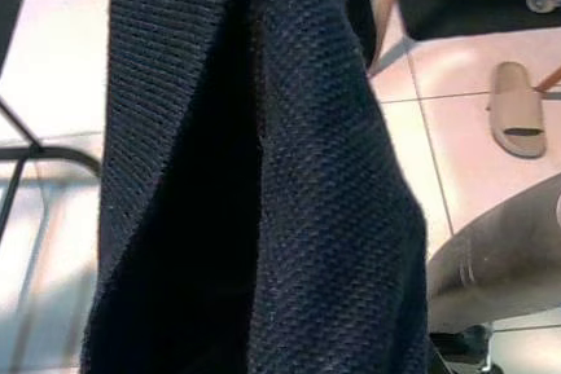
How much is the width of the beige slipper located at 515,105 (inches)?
3.9 inches
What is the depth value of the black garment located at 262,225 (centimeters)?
6.3 centimeters
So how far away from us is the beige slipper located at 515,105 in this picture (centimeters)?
109.7 centimeters
